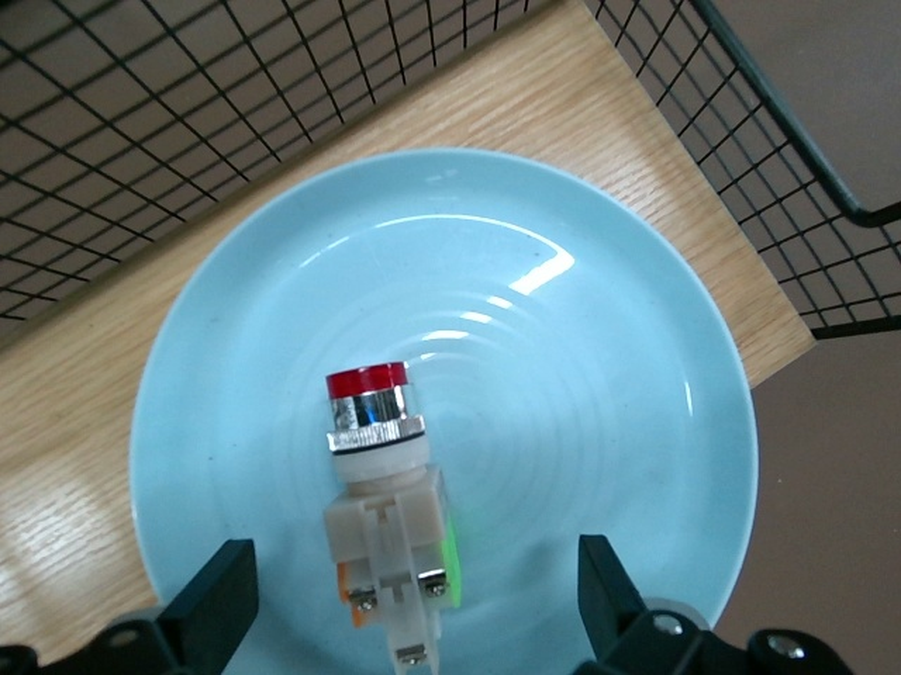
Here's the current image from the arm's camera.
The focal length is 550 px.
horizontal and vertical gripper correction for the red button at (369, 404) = Left by 1 centimeter, then up by 5 centimeters.
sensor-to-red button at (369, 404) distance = 16 centimeters.
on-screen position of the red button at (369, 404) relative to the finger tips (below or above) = Above.
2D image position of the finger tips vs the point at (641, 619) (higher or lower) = Higher.
